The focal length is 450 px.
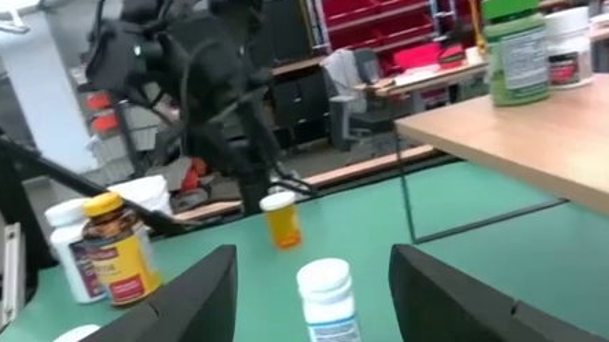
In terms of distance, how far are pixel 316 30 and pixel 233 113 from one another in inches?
139.55

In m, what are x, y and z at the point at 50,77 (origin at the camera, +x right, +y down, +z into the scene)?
(-2.578, -0.948, 4.316)

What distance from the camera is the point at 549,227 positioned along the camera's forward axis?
0.490m

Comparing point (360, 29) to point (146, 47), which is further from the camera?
point (360, 29)

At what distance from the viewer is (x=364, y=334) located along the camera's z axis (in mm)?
384

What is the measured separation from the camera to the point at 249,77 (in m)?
0.559

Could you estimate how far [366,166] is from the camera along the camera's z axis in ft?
2.648

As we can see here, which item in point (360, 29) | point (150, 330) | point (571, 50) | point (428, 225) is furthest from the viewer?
point (360, 29)

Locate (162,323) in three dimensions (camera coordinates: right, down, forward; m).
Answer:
(-0.021, 0.023, 0.063)

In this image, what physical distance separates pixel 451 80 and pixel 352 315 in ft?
7.178

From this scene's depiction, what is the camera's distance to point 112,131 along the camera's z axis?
8.262ft

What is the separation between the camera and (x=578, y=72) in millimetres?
417

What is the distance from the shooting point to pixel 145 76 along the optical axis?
49.6 cm

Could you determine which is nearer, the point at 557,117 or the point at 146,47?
the point at 557,117

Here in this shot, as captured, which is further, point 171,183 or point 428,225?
point 171,183

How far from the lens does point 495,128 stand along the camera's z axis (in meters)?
0.356

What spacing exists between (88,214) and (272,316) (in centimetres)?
25.4

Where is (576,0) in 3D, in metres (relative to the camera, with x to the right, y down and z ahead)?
(1.858, -1.168, 3.224)

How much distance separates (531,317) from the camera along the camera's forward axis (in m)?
0.069

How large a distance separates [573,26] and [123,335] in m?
0.462

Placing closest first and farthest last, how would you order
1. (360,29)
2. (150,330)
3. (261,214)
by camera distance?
1. (150,330)
2. (261,214)
3. (360,29)

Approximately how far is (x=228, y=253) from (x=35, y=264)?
0.692 meters

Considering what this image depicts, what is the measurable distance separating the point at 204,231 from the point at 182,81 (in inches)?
10.96
